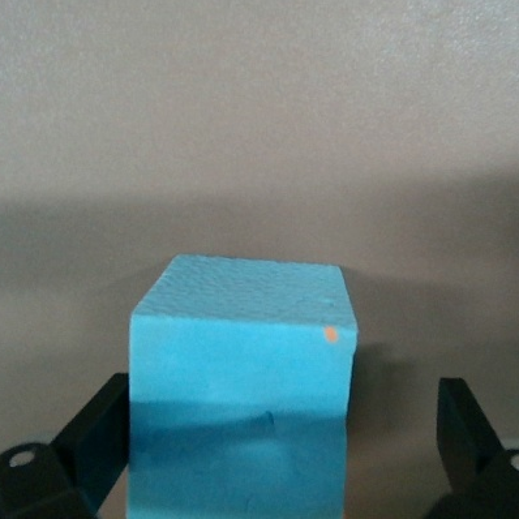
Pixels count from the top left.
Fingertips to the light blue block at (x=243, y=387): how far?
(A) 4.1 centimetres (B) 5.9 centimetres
(A)

